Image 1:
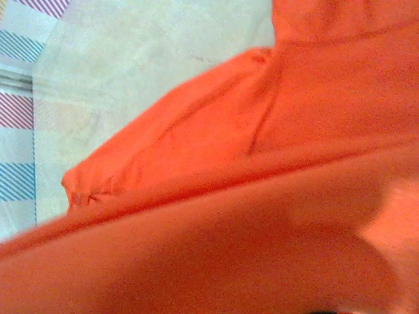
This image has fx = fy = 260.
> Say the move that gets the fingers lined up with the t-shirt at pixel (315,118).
Needs 0.059 meters to the right and 0.029 meters up to point at the t-shirt at pixel (315,118).
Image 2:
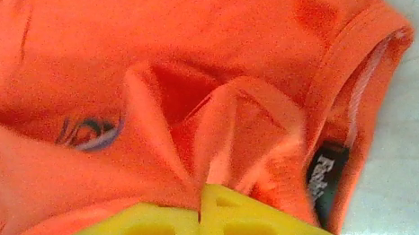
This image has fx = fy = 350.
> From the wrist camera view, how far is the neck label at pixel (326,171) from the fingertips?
0.092 meters, roughly.
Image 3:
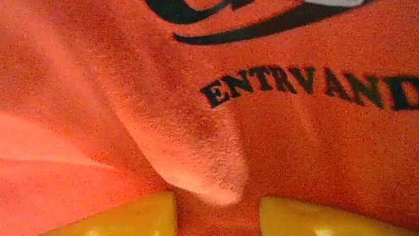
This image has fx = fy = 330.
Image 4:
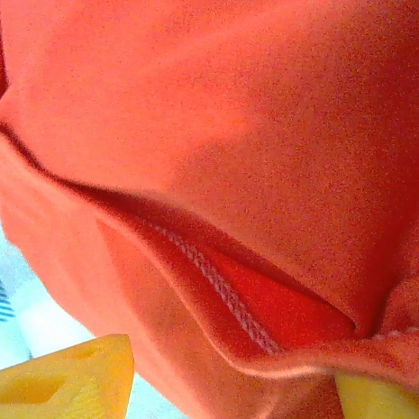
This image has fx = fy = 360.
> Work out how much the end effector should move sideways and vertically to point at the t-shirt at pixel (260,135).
Move 0.006 meters to the right and 0.052 meters up.
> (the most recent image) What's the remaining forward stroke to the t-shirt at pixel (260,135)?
Something like 0.021 meters.
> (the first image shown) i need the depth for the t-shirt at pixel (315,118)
Roughly 0.143 meters.
